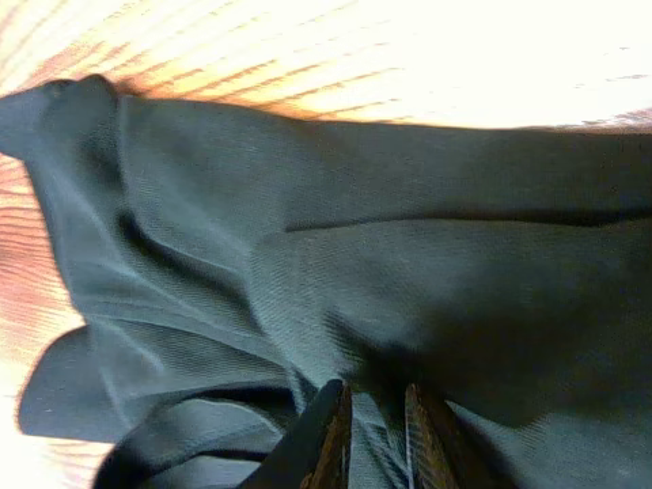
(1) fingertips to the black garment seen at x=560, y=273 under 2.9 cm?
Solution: no
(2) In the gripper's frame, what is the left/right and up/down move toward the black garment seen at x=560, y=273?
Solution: right 4.3 cm; up 2.2 cm
